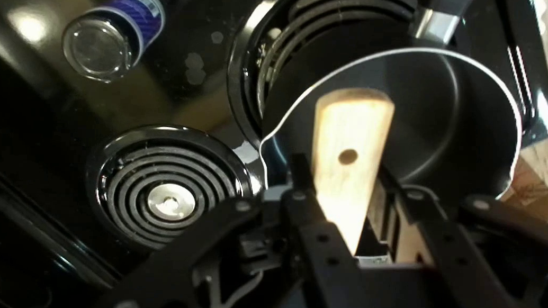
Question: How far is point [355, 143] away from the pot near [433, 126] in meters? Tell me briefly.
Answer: 0.269 meters

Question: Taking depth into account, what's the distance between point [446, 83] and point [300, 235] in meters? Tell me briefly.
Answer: Estimated: 0.307 meters.

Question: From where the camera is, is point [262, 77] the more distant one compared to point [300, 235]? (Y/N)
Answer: Y

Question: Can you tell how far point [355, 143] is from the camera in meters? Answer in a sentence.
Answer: The depth is 0.147 meters.

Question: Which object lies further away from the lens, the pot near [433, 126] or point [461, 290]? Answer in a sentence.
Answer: The pot near [433, 126] is the more distant one.

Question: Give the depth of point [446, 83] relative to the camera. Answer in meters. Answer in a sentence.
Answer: I'd say 0.354 meters.

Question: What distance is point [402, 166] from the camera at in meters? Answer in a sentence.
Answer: The camera is 0.405 meters from point [402, 166].

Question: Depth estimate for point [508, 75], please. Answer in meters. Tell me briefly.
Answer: Around 0.387 meters.

